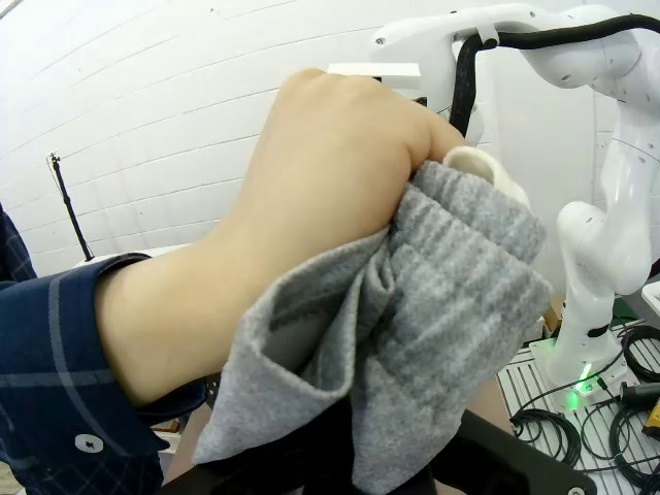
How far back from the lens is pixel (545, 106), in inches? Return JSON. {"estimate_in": 54.6}
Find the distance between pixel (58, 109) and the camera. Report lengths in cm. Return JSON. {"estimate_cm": 158.1}
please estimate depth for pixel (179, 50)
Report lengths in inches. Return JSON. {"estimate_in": 57.3}
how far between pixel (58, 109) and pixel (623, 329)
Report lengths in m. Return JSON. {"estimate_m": 2.633}
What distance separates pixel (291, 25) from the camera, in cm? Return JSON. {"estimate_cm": 139.5}
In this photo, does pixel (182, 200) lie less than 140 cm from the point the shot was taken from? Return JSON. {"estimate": false}
